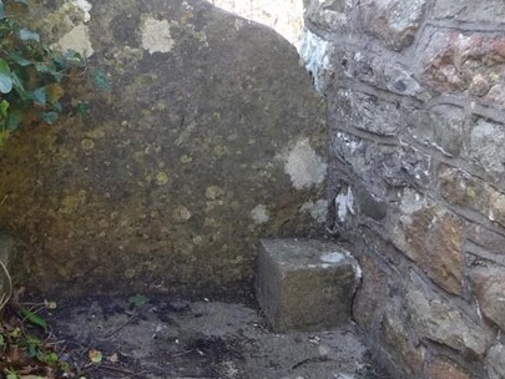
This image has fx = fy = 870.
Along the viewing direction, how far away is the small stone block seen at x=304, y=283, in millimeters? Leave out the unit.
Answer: 1849
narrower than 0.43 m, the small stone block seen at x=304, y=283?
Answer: Yes
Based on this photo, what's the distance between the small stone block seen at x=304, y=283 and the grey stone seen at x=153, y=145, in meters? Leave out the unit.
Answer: 0.450
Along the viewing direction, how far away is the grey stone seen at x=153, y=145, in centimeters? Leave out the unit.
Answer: 197.2
